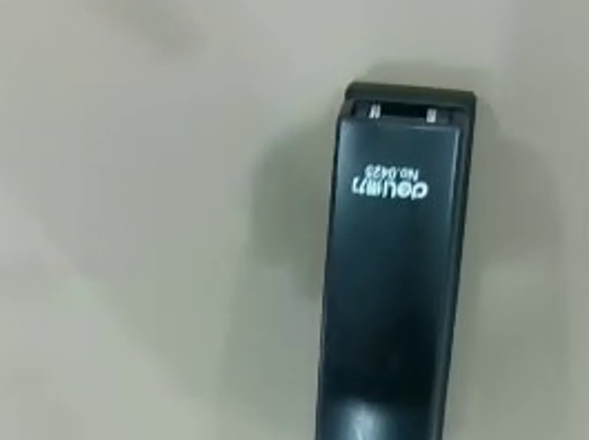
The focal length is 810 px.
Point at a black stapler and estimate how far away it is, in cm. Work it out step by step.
Location: (403, 134)
Endpoints: (322, 326), (453, 338)
Size in pixels = √((453 - 322)² + (338 - 326)²) = 132 px
True size ≈ 2.9 cm
Distance = focal length · true size / size in pixels = 810 · 2.9 / 132 = 17.8 cm
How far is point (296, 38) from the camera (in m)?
0.195
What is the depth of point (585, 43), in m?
0.185
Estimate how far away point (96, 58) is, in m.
0.203
